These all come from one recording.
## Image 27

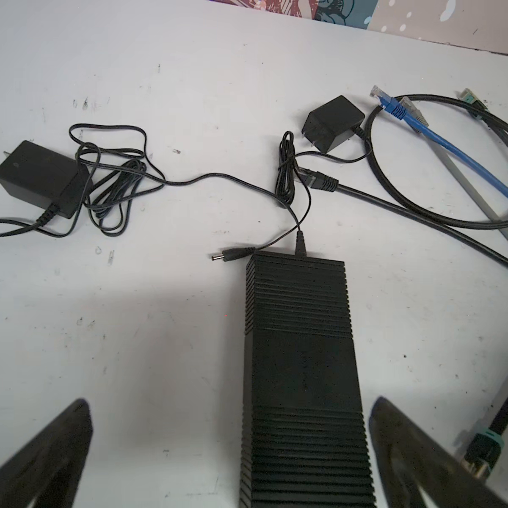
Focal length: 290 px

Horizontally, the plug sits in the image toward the left.
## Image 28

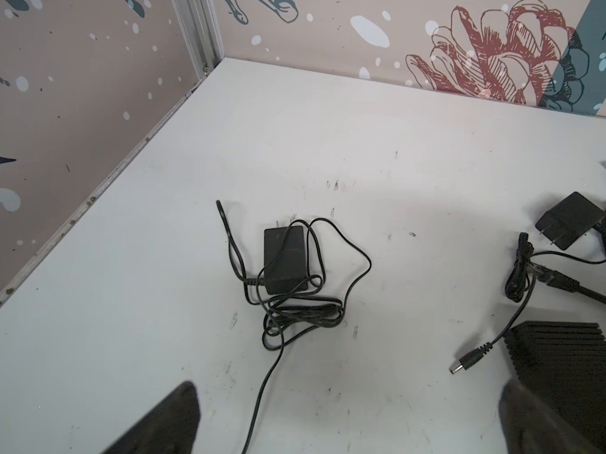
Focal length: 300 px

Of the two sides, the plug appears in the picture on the right.
